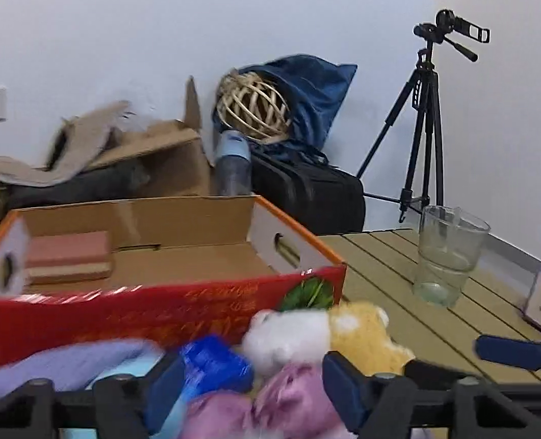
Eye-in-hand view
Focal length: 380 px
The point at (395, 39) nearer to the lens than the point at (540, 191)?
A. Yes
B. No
A
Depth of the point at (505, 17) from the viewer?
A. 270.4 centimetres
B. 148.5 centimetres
B
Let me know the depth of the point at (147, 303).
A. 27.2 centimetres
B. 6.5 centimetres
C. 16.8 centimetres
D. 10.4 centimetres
A
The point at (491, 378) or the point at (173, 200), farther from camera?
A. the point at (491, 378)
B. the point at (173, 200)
B
